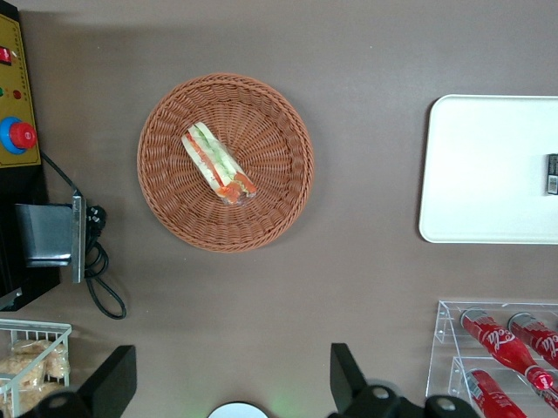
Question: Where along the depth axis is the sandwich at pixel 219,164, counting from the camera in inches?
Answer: 19.9

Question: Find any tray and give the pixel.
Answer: 487,174

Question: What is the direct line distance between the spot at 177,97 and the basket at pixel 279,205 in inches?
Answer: 9.7

